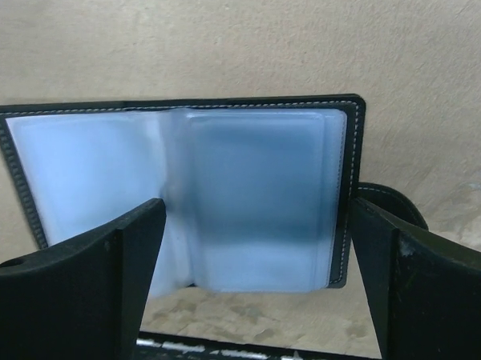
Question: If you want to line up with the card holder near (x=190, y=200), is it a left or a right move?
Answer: Left.

